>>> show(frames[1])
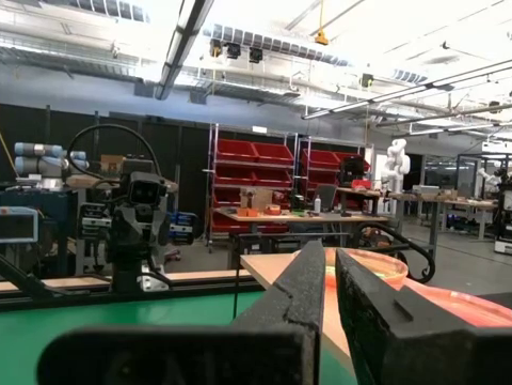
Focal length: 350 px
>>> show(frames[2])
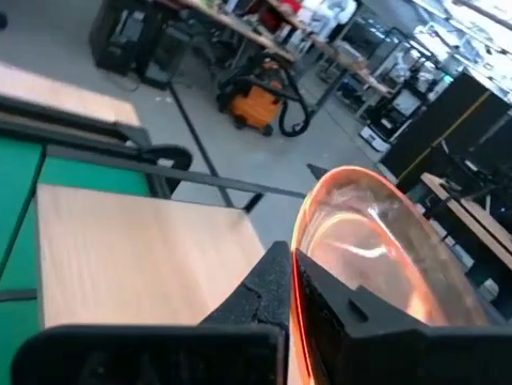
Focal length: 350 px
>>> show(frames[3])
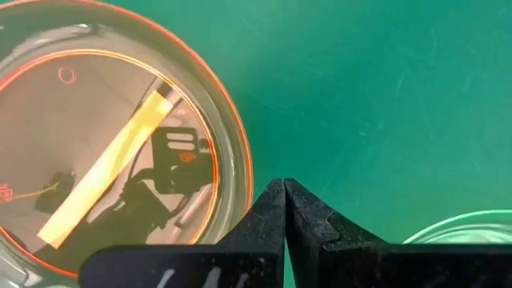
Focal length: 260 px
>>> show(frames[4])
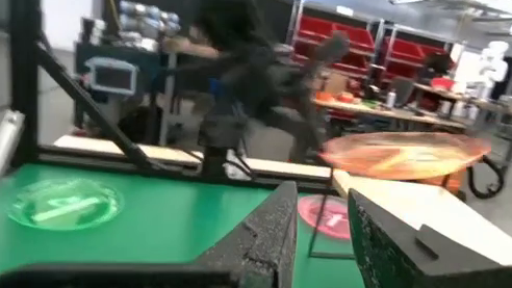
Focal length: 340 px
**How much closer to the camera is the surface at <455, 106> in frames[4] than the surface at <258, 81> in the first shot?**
4.3 feet

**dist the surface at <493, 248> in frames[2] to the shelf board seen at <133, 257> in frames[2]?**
7.5 feet

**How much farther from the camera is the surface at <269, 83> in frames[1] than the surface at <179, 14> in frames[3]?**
15.8 feet

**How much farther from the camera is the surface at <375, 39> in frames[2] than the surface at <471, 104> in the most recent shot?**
6.6 feet

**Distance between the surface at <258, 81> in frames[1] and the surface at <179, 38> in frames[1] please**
6.3 feet

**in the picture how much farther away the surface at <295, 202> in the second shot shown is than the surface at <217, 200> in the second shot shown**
2.0 feet

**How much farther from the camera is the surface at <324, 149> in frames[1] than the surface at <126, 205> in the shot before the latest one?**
16.3 feet

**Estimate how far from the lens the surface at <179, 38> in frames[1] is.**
10.2 feet

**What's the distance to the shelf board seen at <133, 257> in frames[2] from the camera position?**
0.8 feet

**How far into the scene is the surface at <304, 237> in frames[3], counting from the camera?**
0.2 feet

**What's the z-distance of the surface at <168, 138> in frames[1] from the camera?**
14.7 feet

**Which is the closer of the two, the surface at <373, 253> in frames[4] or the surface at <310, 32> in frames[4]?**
the surface at <373, 253> in frames[4]

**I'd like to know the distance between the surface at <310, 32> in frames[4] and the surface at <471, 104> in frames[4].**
6.3 feet

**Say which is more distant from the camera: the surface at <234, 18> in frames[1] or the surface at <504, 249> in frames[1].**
the surface at <504, 249> in frames[1]

